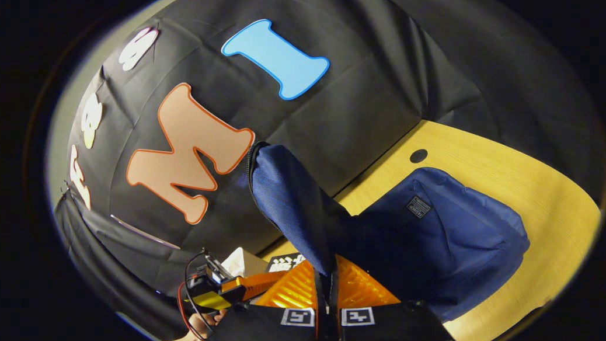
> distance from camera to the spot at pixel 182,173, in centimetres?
38.6 centimetres
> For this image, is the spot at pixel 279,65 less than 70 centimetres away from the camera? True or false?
True
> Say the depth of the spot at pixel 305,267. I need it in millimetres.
113 millimetres
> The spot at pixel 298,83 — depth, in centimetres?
37.1 centimetres
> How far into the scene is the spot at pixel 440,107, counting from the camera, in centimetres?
39.9 centimetres
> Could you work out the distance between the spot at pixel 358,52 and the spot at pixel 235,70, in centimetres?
28.8 centimetres
